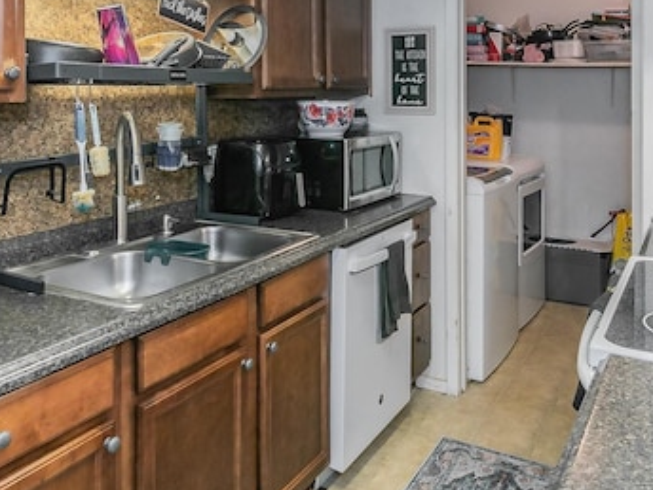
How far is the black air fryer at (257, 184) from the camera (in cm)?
253.1
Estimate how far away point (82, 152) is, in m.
1.931
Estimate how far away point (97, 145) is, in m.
1.878
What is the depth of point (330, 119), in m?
2.920
